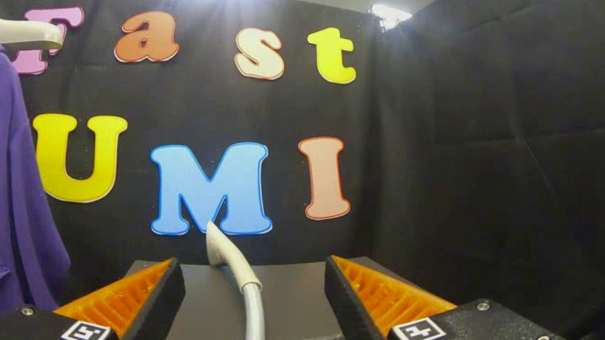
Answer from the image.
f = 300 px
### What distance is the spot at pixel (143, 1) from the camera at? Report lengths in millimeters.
811 mm

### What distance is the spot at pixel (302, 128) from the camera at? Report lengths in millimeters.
988 mm

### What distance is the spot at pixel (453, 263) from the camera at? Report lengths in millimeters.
800 mm

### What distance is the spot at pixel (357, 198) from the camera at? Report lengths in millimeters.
1037 mm

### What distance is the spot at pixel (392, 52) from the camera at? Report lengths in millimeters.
1104 mm

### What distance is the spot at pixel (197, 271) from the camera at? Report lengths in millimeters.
536 mm

